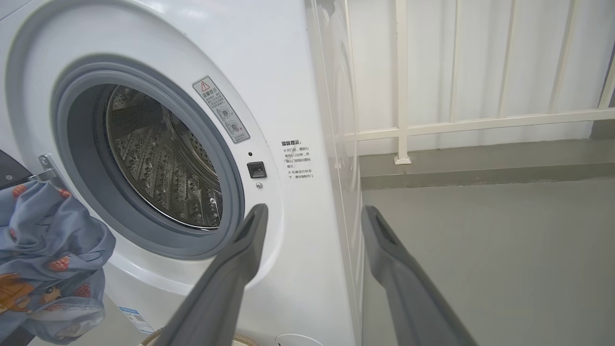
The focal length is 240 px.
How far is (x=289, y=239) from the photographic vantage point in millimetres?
315

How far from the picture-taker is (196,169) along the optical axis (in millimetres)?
707

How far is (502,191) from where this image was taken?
0.89 m

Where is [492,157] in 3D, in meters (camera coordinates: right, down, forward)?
(0.794, -0.072, 0.986)

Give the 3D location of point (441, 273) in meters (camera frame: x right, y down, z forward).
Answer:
(0.361, 0.265, 0.624)

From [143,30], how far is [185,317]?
303 millimetres

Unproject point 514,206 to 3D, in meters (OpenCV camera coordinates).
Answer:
(0.723, 0.113, 0.798)

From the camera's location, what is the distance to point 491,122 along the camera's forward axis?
0.91 m

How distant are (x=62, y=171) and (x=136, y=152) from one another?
0.542 ft

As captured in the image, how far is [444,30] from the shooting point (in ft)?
2.73

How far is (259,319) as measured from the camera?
1.388ft

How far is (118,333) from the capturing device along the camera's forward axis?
631 mm

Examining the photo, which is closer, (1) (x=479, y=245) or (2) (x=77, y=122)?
(2) (x=77, y=122)

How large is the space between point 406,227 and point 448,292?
0.27m

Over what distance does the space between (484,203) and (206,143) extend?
0.96 meters

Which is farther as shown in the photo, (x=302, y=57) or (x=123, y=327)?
(x=123, y=327)

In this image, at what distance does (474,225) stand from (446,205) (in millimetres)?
131

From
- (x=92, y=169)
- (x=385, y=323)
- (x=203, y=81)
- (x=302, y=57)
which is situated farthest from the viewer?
(x=385, y=323)

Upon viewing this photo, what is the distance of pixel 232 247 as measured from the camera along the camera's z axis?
0.08 metres

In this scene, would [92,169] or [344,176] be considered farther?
[92,169]

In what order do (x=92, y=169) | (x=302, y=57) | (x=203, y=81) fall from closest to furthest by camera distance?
(x=302, y=57)
(x=203, y=81)
(x=92, y=169)

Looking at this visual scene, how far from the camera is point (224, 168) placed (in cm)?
30.5

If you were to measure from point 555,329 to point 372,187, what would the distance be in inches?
27.41
